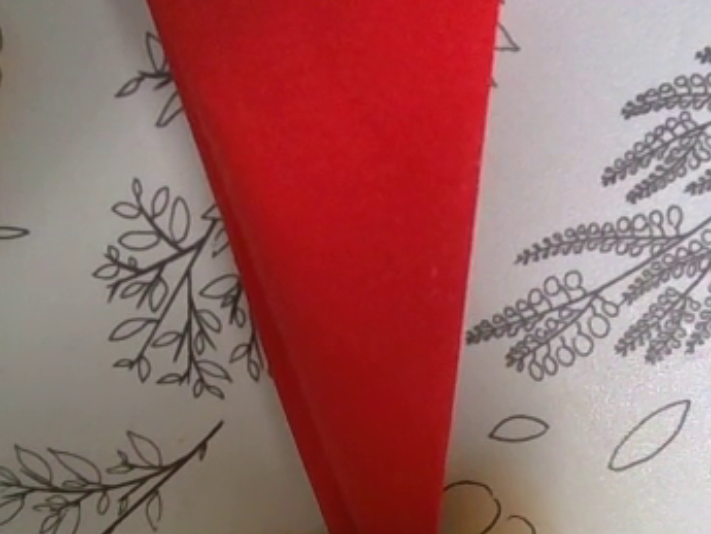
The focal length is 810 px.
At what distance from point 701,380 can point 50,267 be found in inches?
2.87

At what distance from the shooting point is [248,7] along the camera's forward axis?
0.078 metres

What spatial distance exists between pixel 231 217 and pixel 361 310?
0.017 meters

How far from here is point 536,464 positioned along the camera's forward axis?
9.1cm

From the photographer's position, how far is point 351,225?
0.080m

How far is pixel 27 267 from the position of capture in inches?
3.42

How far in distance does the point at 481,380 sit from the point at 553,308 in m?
0.011

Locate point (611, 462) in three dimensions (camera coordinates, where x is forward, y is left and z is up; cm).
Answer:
(9.1, -2.9, -2.2)

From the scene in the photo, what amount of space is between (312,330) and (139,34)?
0.035 m

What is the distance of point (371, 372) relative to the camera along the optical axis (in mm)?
82

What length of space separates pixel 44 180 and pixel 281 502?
0.144 feet

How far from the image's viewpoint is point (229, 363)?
0.089 m

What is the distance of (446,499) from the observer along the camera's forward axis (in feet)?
0.300

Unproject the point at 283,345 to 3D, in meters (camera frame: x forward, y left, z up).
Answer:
(0.088, 0.008, -0.009)

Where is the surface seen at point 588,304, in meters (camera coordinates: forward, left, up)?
(0.088, -0.026, -0.004)

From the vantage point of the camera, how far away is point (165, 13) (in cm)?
8.0

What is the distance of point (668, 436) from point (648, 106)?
3.7 centimetres

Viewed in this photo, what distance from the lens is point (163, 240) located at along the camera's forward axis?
86 millimetres
